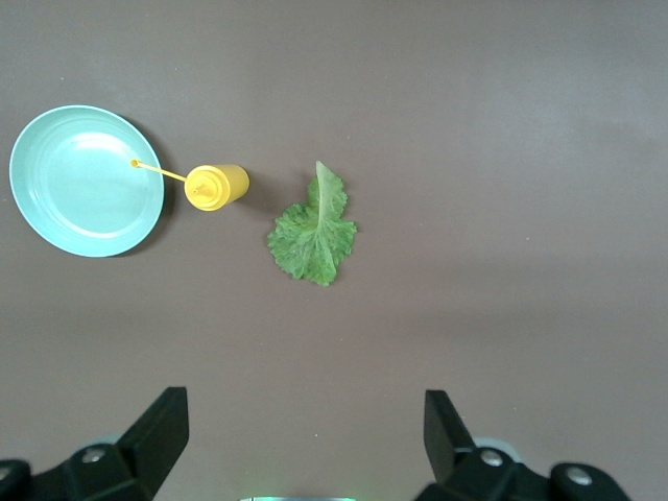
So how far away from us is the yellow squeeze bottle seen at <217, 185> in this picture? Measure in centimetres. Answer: It's roughly 41.8 centimetres from the lens.
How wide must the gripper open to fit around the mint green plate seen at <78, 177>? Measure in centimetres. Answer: It's about 19.8 centimetres across.
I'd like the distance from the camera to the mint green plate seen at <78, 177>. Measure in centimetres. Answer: 54.8 centimetres or so.
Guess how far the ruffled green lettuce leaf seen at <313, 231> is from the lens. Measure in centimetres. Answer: Looks like 56.3 centimetres.
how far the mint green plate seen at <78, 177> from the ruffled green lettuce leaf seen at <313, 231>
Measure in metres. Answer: The distance is about 0.329 metres.
